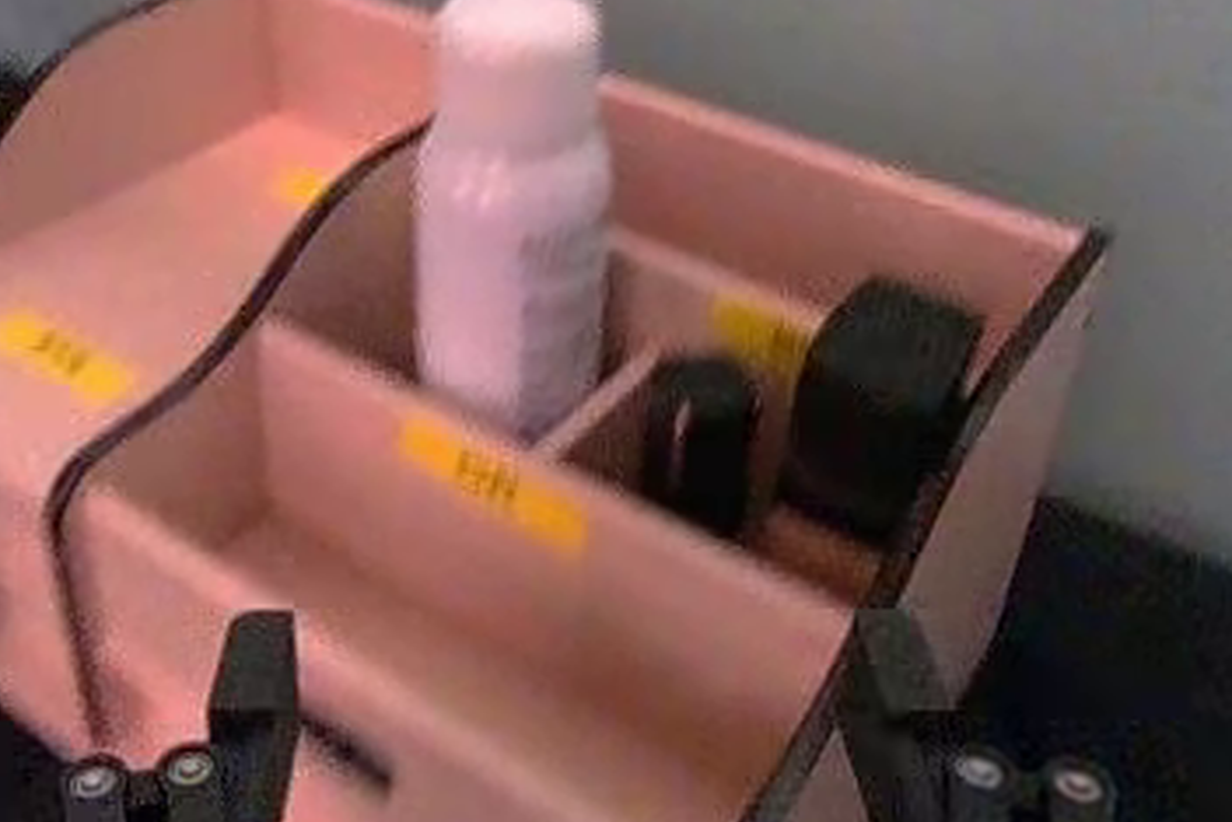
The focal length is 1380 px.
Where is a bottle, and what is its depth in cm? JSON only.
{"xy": [512, 162], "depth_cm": 29.1}
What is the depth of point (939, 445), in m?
0.266
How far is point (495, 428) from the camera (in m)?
0.321
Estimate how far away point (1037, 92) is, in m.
0.406
